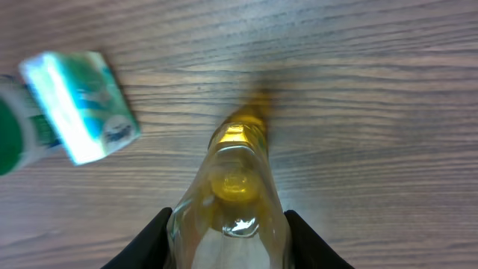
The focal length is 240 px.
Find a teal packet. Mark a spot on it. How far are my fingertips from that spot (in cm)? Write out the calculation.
Where the fingertips would meet: pixel (236, 222), depth: about 9.5 cm
Teal packet: pixel (70, 78), depth: about 15.6 cm
Forward = object depth - fingertip depth = 15.6 - 9.5 = 6.1 cm
Right of the fingertips: about -10.8 cm
Down from the fingertips: about -7.0 cm
Distance = sqrt(forward^2 + right^2 + down^2) = sqrt(6.1^2 + (-10.8)^2 + (-7.0)^2) = 14.2 cm
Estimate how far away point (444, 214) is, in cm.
20.2
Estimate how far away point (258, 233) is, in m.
0.069
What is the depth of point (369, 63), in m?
0.174
